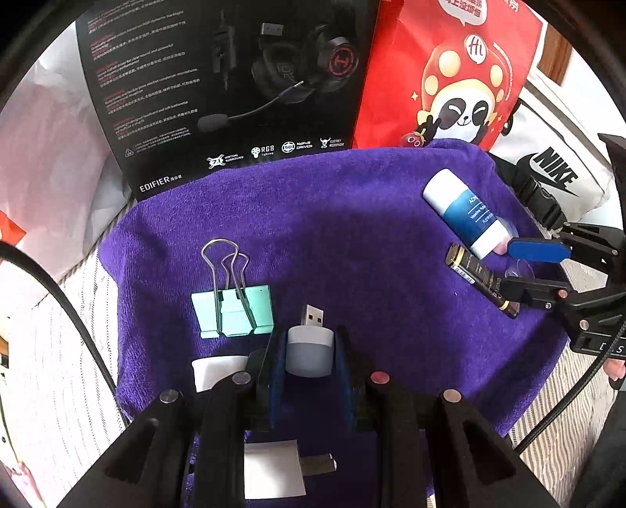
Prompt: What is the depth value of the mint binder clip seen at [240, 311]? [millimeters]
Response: It's 117 mm away.

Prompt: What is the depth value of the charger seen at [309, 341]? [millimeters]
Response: It's 105 mm away.

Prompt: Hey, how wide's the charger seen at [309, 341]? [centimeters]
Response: Probably around 2.1 cm.

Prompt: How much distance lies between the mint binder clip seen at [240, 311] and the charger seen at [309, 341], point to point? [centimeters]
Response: Straight line: 3.9 cm.

